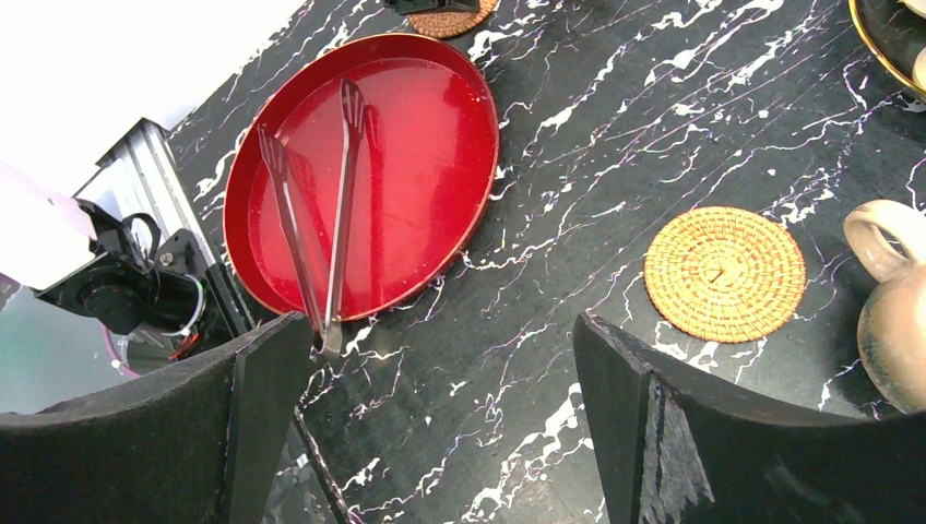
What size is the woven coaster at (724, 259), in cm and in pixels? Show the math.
True size ~ 9.6 cm
Edges: (703, 338), (745, 211)
Apparent size = sqrt((745 - 703)**2 + (338 - 211)**2) = 134 px
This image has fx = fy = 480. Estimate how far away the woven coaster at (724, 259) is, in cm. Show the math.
Depth = focal length * true size / apparent size = 480 * 9.6 / 134 = 34.4 cm
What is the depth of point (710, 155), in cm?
35.7
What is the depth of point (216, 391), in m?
0.094
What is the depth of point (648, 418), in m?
0.092
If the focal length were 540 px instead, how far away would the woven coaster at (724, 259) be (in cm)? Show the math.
Depth = focal length * true size / apparent size = 540 * 9.6 / 134 = 38.7 cm
